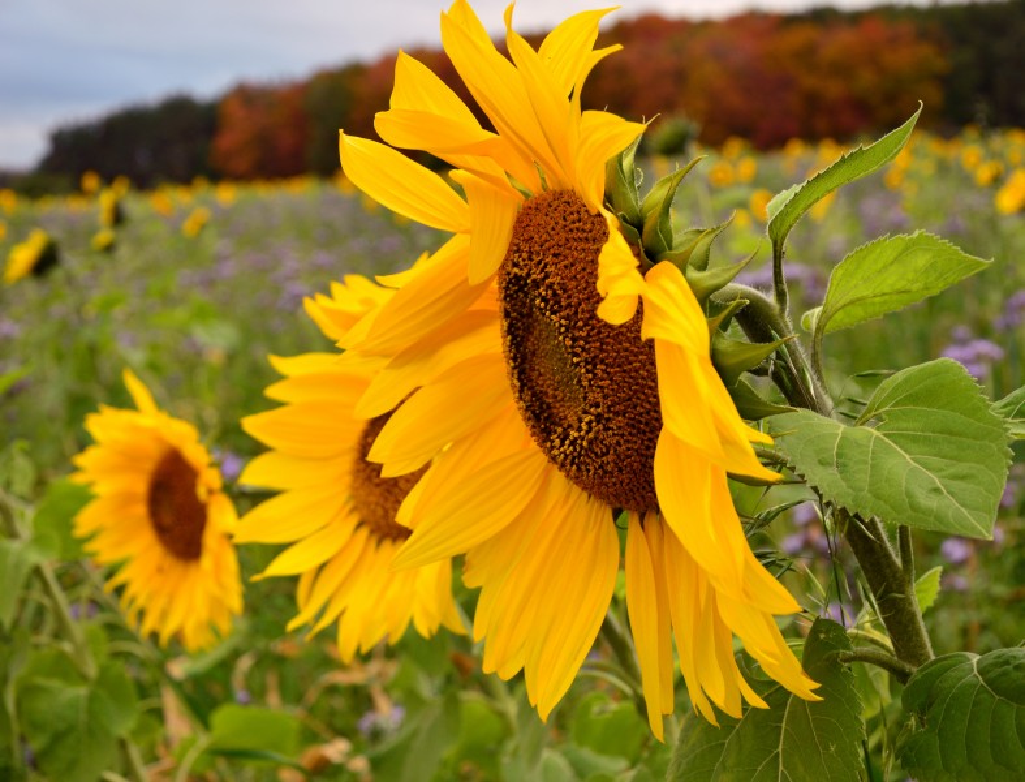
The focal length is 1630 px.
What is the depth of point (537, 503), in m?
0.568
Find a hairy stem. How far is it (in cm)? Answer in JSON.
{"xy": [855, 529], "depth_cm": 53.3}
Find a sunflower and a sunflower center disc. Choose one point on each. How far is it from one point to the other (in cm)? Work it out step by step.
Sunflower: at (339, 494), depth: about 79.0 cm
Sunflower center disc: at (577, 355), depth: about 52.6 cm
Offset in the image plane: about 12.2 cm
Depth offset = 79.0 - 52.6 = 26.4 cm
Distance = sqrt(offset in the image plane^2 + depth offset^2) = sqrt(12.2^2 + 26.4^2) = 29.1 cm
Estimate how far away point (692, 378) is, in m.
0.461
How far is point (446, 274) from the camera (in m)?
0.559
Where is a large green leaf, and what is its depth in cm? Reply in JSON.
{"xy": [908, 452], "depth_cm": 47.4}
